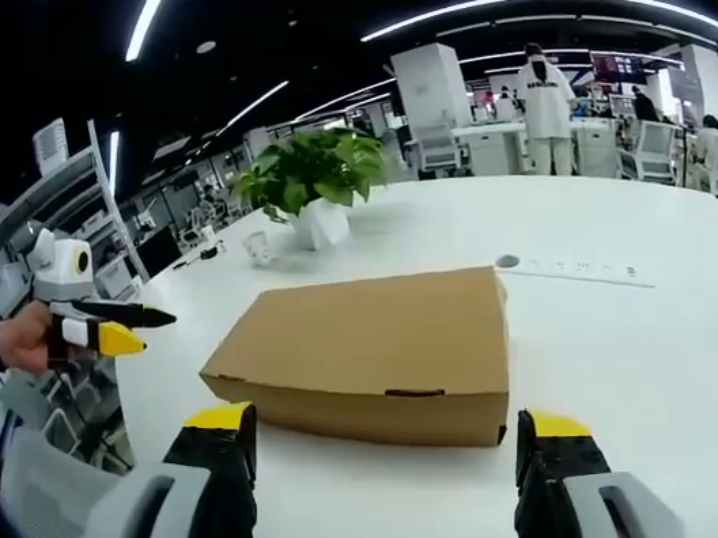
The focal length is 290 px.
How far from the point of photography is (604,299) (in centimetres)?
27.1

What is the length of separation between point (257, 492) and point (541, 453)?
27.3 centimetres

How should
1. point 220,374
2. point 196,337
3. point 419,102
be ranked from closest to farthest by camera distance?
point 220,374 < point 196,337 < point 419,102

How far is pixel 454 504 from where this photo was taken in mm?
157

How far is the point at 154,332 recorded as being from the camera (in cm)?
63.6

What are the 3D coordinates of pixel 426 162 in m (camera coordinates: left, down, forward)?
(-0.774, -1.270, 3.168)

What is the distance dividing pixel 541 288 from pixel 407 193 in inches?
27.98

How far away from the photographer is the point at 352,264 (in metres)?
0.59

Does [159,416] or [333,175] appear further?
[333,175]

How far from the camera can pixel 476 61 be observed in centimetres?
485.4

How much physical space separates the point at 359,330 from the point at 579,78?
6711 mm

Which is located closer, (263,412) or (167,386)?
(263,412)

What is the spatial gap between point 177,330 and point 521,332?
70.6 cm

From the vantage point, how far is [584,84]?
135.94 inches

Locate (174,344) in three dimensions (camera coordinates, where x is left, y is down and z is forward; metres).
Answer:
(0.418, 0.163, 0.534)

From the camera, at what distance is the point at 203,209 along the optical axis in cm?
517.4

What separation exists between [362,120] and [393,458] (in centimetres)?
662.9

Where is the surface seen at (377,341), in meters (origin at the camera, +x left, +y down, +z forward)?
(-0.014, 0.059, 0.227)

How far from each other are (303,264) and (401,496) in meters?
0.56

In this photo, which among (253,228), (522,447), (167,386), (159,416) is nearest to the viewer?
(522,447)

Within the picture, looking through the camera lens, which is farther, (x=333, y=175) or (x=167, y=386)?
(x=333, y=175)

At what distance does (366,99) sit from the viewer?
5595mm

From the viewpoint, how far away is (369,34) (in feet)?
10.78
